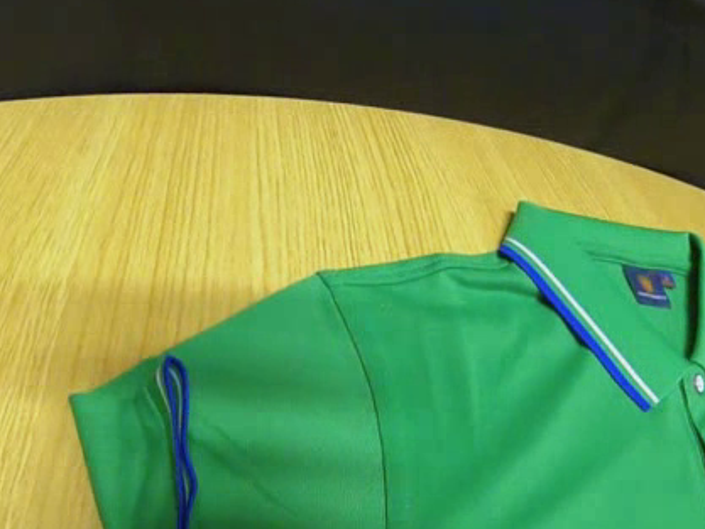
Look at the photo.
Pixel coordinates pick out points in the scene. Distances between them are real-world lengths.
The distance separating the spot at (31,365) and the spot at (428,401) is roughly 13.5 cm.
The distance between the lens and the spot at (357,92) is 31.5 cm.
Comparing the spot at (0,16) with the spot at (470,95), the object at greater depth is the spot at (470,95).
Of the pair the spot at (193,245) and the spot at (31,365), the one farther out is the spot at (193,245).
